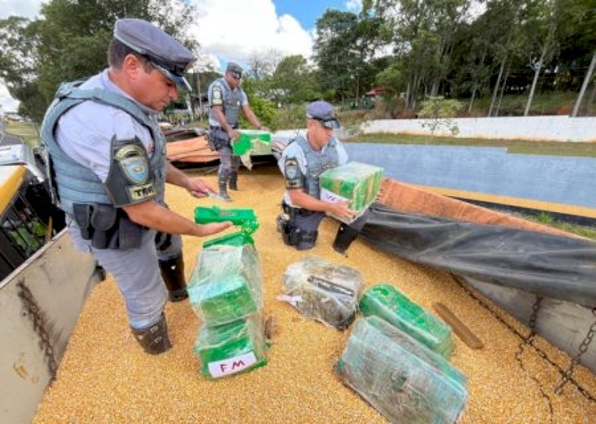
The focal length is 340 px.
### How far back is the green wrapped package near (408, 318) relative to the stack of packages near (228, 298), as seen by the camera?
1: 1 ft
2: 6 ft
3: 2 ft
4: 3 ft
1

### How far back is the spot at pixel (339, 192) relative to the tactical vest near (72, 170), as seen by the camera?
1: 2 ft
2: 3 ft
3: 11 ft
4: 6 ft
2

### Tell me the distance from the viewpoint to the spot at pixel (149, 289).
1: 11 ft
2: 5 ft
2

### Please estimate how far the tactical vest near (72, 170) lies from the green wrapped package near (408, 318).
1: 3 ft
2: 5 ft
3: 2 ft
2

